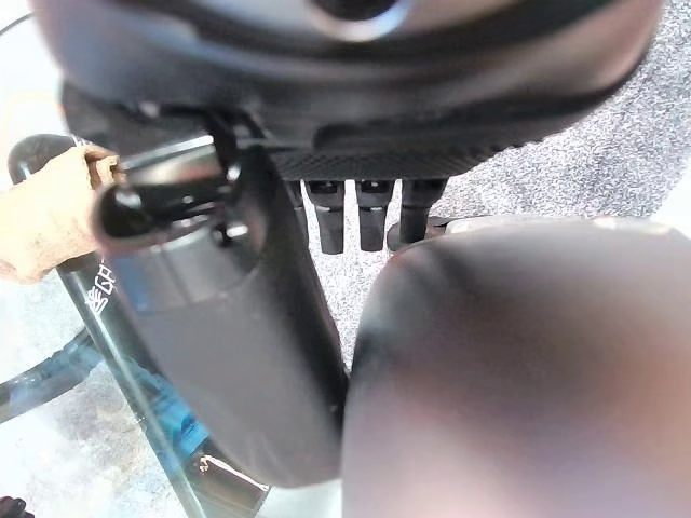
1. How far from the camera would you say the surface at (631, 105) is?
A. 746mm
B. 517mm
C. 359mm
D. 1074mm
B
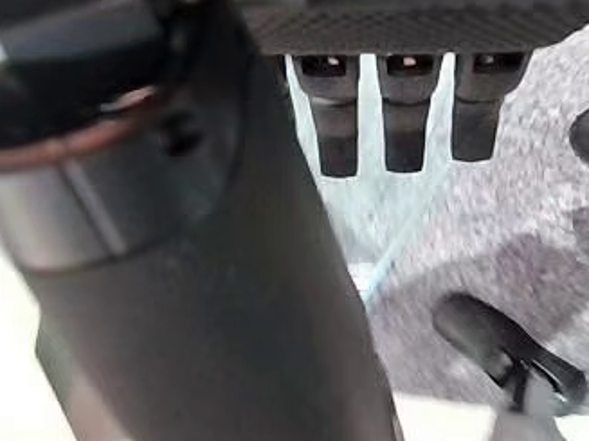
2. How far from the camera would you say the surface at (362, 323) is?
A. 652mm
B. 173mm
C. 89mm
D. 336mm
C
